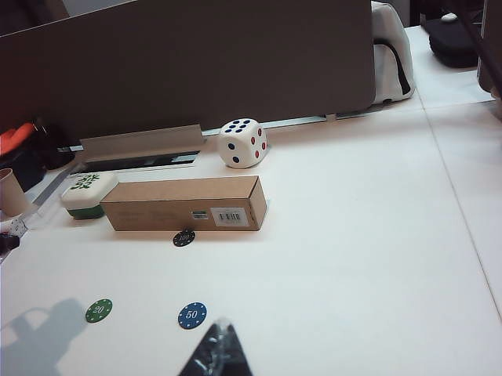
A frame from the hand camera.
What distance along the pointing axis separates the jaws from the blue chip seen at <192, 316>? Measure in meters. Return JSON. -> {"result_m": 0.249}
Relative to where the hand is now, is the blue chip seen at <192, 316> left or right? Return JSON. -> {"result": "left"}
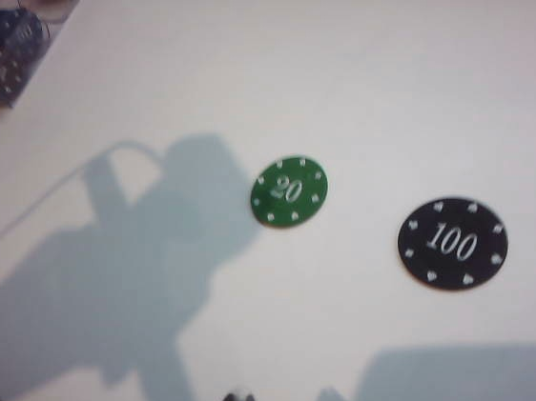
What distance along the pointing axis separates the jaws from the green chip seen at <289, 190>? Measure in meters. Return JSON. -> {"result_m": 0.123}
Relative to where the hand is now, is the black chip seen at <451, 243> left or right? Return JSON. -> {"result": "right"}
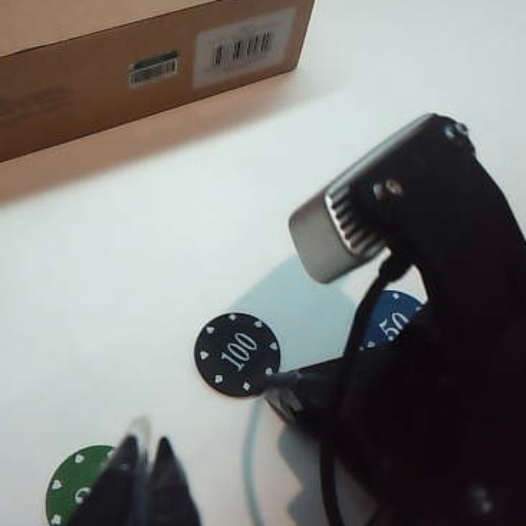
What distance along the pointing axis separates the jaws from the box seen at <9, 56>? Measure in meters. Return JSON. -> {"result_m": 0.220}
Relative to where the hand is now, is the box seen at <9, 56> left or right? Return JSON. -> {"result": "left"}
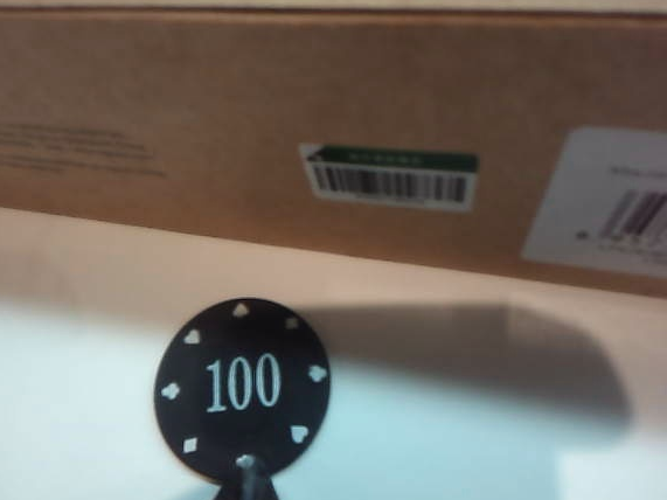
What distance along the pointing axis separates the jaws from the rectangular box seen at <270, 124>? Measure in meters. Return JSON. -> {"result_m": 0.022}
